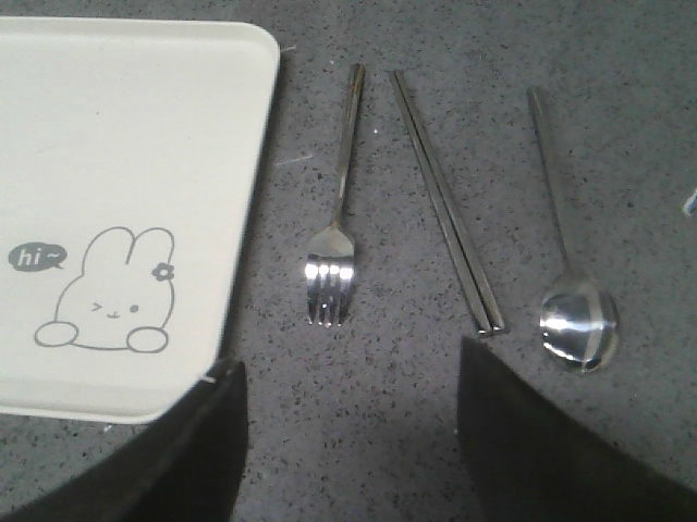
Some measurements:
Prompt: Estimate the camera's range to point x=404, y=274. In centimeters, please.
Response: 27.8 centimeters

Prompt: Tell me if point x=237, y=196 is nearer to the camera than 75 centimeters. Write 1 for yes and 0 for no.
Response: 1

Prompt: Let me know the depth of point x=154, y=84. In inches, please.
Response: 14.0 inches

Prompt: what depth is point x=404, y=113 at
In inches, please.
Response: 13.1 inches

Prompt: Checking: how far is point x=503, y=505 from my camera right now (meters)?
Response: 0.091 meters

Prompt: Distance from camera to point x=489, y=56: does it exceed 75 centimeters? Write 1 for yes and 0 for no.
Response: 0

